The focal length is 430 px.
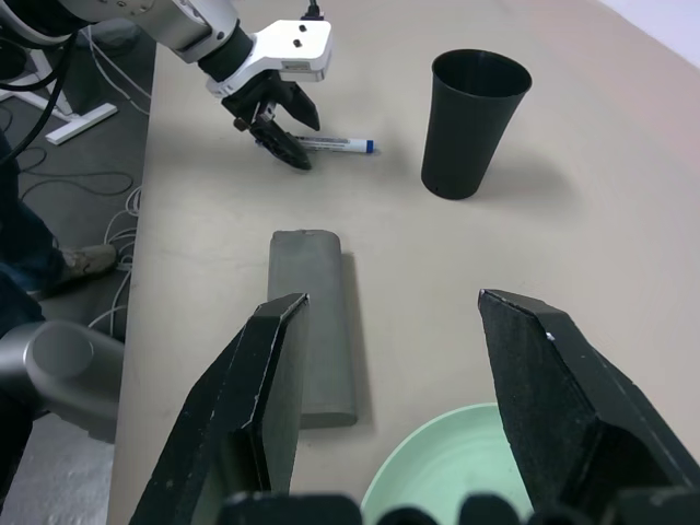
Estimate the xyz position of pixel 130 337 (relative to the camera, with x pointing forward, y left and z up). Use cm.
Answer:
(28.5, 14.3, -4.9)

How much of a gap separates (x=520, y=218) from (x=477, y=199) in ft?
0.134

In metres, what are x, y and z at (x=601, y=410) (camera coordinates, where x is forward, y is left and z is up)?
(0.061, -0.037, -0.021)

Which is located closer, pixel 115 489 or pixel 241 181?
pixel 115 489

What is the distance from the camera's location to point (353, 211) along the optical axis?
376mm

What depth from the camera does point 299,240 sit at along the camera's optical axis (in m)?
0.316

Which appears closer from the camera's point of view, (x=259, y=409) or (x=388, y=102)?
(x=259, y=409)

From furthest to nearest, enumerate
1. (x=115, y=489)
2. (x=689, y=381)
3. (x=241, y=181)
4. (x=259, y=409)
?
(x=241, y=181), (x=689, y=381), (x=115, y=489), (x=259, y=409)

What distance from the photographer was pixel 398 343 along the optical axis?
0.295 metres

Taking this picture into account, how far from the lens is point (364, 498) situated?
0.217 m

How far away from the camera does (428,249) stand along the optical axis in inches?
13.85

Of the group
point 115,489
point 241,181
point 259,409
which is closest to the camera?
point 259,409

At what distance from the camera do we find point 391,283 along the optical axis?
32.6 cm

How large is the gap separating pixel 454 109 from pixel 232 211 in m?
0.199

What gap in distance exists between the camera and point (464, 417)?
24.5 centimetres

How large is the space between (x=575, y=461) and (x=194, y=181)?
0.387 meters

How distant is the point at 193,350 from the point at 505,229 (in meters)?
0.270

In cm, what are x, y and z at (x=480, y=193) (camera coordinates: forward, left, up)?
(39.8, -12.6, 6.6)

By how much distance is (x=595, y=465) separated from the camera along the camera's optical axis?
62mm

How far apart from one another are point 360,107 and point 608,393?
0.459 meters

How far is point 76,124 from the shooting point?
137.6 cm

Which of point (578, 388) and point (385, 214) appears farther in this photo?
point (385, 214)

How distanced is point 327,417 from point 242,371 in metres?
0.191
